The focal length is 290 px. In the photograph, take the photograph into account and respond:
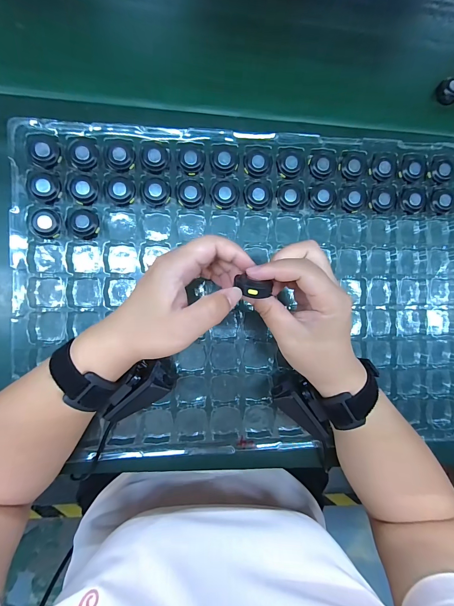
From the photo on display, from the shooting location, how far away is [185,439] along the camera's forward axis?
316mm

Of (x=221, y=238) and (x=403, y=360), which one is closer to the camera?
(x=221, y=238)

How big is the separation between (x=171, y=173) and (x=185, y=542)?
349 millimetres

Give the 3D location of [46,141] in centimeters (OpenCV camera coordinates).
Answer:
(-18.5, -16.6, 30.2)

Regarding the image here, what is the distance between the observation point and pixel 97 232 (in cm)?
31.0

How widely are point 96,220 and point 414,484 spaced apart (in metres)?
0.414

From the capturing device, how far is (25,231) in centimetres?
30.3

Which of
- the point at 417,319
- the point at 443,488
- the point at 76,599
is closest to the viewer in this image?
the point at 76,599

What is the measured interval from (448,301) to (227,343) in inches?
10.88

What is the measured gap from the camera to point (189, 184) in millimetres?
316

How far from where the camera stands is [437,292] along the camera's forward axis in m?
0.347

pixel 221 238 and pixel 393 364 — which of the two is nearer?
pixel 221 238

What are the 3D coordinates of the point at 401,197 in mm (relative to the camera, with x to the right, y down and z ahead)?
(207, -125, 331)

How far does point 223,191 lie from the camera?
1.037 feet

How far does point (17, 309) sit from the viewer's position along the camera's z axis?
12.20 inches

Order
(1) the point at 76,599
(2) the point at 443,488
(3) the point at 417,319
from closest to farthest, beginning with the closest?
1. (1) the point at 76,599
2. (2) the point at 443,488
3. (3) the point at 417,319

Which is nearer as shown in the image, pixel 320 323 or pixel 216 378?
pixel 320 323

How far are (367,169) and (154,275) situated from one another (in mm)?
282

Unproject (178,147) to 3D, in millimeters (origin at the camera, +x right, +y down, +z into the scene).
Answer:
(-52, -168, 313)

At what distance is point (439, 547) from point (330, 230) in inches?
13.06

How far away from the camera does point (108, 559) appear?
0.229 m

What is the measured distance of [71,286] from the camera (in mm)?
312

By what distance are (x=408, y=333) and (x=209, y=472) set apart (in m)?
0.300
